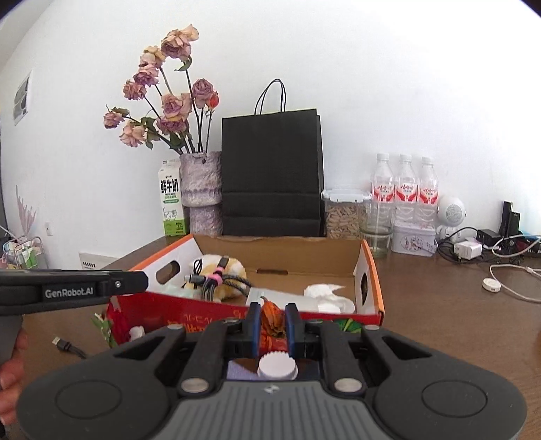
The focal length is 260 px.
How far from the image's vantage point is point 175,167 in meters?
0.737

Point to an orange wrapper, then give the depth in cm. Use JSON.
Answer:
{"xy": [271, 318], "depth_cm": 12.5}

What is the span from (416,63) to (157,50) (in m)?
0.690

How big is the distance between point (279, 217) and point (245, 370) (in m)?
0.448

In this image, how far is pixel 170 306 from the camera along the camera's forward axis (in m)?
0.271

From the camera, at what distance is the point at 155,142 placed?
843mm

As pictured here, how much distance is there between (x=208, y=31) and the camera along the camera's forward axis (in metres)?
0.694

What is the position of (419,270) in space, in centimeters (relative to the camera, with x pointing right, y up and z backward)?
(30.0, -9.5, -45.9)

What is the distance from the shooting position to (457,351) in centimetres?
22.6

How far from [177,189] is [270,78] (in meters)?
0.427

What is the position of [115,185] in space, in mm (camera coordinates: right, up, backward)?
(-643, 157, -946)

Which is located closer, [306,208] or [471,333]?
[471,333]

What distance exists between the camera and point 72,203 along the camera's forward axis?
1076 mm

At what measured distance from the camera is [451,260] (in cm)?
48.8

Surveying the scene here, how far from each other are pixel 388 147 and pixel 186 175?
55.3 cm

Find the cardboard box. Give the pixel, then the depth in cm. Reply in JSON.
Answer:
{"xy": [372, 274], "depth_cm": 30.2}

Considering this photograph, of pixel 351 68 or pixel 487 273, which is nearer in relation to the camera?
pixel 487 273

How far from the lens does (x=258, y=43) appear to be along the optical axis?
0.664 m

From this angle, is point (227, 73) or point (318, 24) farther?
point (227, 73)
